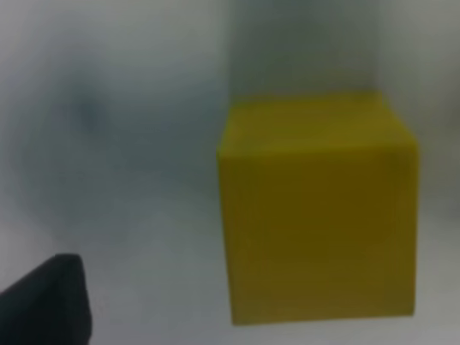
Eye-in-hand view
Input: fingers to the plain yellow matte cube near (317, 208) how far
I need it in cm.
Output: approximately 2.4 centimetres
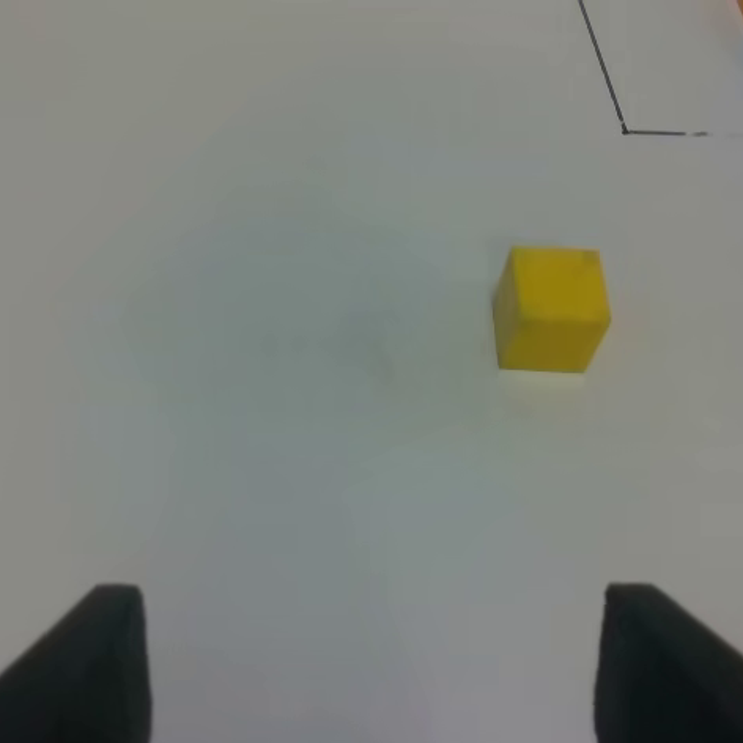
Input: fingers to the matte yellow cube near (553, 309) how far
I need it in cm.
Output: approximately 28.6 centimetres
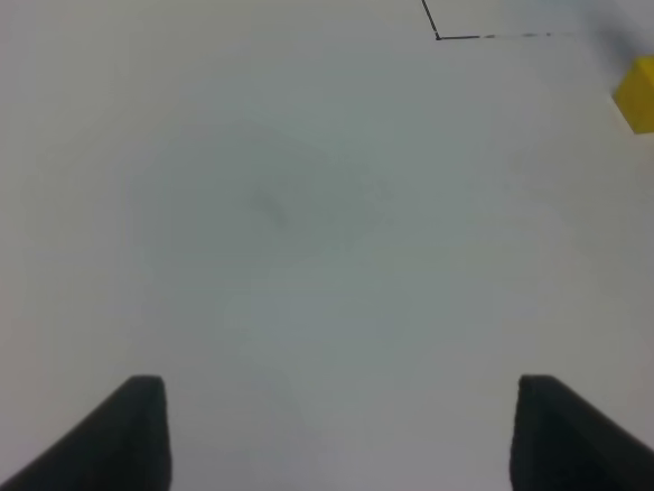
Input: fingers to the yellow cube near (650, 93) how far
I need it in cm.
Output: approximately 42.4 centimetres
